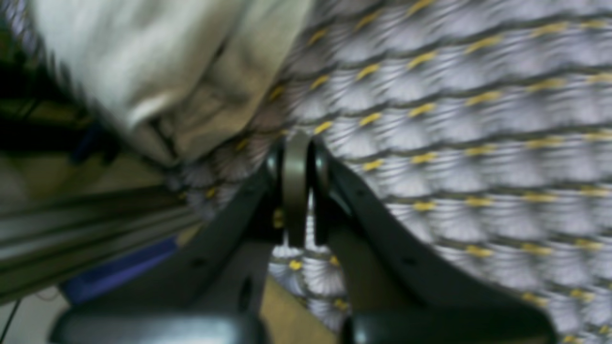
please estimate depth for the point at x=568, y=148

Looks like 5.4 inches.

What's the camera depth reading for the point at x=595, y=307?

The point at x=595, y=307 sits about 5.5 inches away.

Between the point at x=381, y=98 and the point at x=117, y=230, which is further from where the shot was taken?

Probably the point at x=117, y=230.

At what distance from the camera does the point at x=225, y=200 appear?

Looks like 7.2 inches.

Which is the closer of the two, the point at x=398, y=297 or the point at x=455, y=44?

The point at x=398, y=297.

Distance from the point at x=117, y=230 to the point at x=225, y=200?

roughly 7.1 inches

